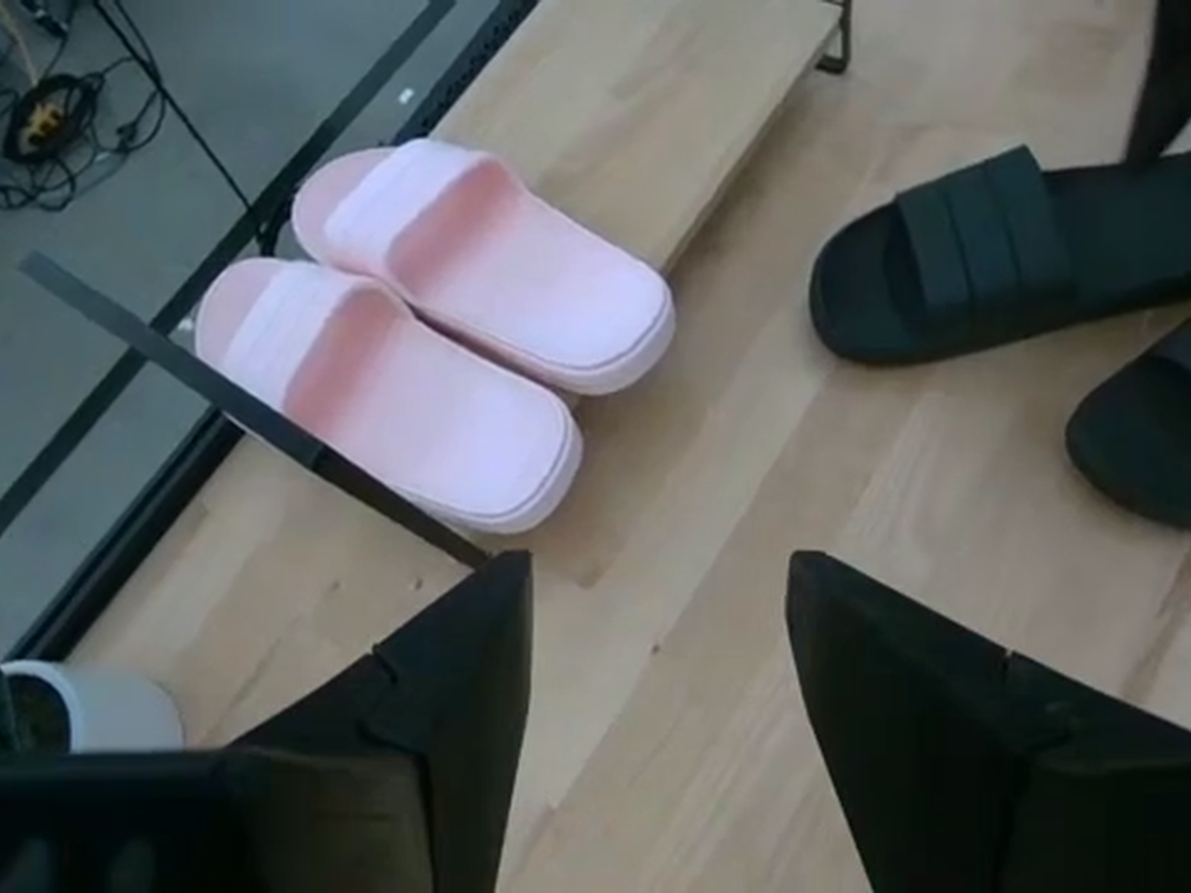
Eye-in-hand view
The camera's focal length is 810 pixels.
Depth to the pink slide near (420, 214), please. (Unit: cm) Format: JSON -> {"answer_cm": 42.2}
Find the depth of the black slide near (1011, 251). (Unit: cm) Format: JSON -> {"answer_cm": 40.0}
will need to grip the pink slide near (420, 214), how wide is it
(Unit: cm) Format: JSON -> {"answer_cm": 9.2}
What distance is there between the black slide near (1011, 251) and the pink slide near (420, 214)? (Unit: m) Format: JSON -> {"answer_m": 0.302}
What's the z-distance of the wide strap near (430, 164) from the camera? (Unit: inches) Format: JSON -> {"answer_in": 17.4}
